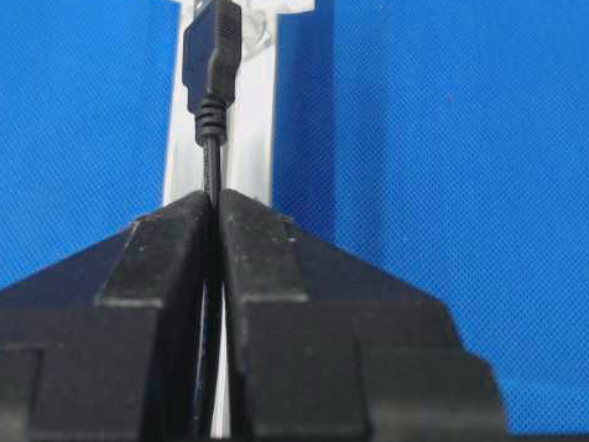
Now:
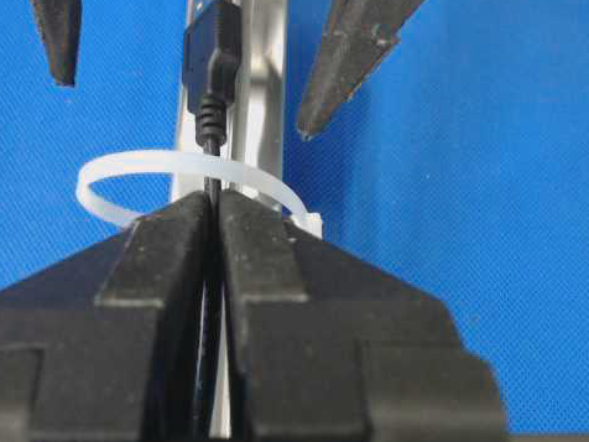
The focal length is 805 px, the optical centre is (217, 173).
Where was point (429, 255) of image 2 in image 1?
[410, 49]
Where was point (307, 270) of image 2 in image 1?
on the gripper
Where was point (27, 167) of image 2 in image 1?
out of view
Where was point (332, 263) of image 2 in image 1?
on the gripper
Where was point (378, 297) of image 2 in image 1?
on the gripper
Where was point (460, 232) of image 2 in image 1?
[438, 31]
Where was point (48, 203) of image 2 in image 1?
[76, 3]
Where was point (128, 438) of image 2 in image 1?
on the gripper
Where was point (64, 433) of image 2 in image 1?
on the gripper
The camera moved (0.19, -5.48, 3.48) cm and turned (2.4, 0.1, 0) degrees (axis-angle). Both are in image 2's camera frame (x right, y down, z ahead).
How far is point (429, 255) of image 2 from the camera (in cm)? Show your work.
Match in image 1: (410, 49)
Lens distortion: small
Without the rotation = (410, 49) rotated by (-2.4, -0.1, 0) degrees = (407, 83)
Shift in y = 83 - 255 = -172 px
Pixels from centre = 83 - 173 = -90 px
Depth = (focal length · move down - pixels from centre · move ahead) / shift = (805 · (-5.48) - (-90) · 3.48) / (-172) = (-4411.4 - (-313.2)) / (-172) = -4098.2 / (-172) = 23.8 cm
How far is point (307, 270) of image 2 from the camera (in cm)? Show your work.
Match in image 1: it moves with the camera, so can't triangulate
Estimated depth ≈ 10.5 cm
